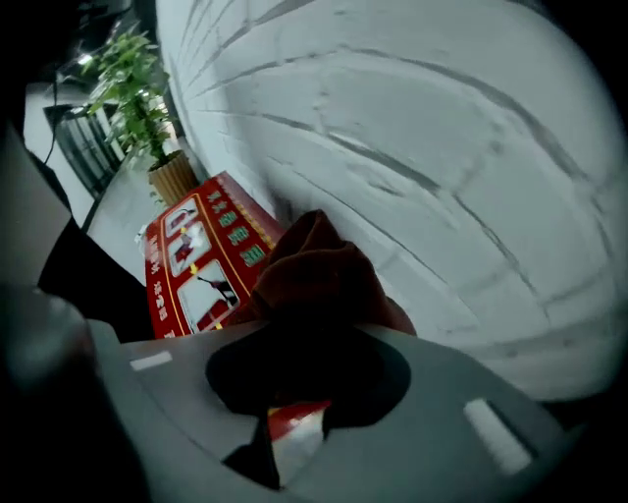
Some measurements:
(1) From this vantage point, how far off is the box? Report lengths in cm. Return JSON.
Solution: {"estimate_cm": 14}
(2) Camera distance of the point at (189, 318)? Report lengths in cm. Return JSON.
Solution: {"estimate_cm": 11}
(3) I'd like the distance from the camera to the point at (316, 149). Report lengths in cm. Return JSON.
Solution: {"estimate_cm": 13}
